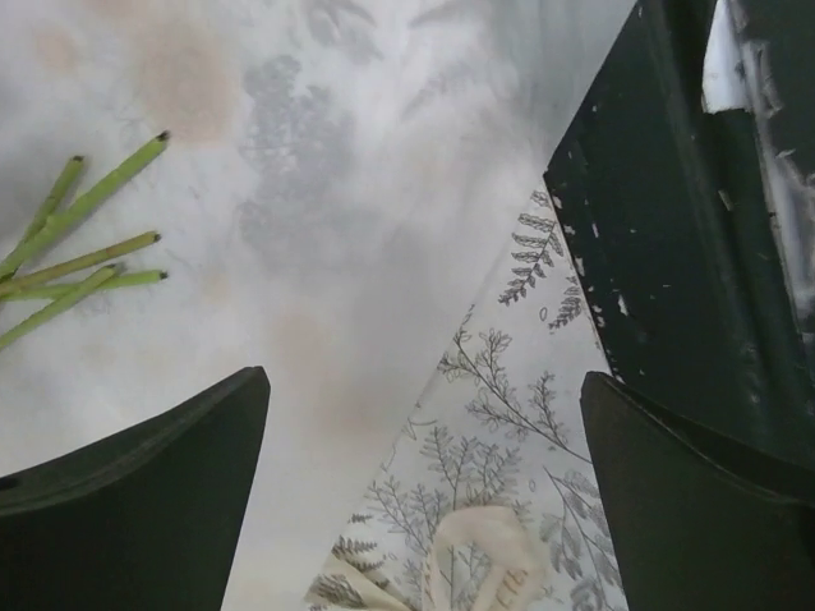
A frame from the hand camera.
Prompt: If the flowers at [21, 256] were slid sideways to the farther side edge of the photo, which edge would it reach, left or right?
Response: right

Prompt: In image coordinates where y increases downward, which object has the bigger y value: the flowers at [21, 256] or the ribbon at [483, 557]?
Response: the ribbon

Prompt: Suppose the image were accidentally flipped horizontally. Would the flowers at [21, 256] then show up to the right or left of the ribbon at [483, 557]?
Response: right

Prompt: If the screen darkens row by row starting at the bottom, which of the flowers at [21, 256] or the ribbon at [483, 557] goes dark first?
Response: the ribbon

